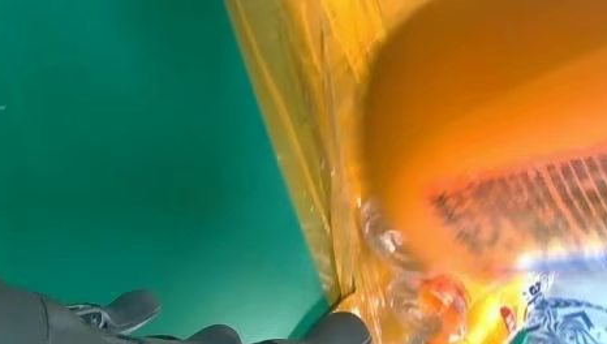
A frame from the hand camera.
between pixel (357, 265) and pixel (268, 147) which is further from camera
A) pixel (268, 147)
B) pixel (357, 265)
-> B
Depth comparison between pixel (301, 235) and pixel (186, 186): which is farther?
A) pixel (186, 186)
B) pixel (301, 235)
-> B
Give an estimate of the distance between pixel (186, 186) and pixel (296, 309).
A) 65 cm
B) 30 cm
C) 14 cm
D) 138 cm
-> C
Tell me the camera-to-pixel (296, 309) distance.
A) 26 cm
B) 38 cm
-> B
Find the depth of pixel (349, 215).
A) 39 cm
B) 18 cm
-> A
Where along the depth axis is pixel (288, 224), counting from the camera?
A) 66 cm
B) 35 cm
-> B
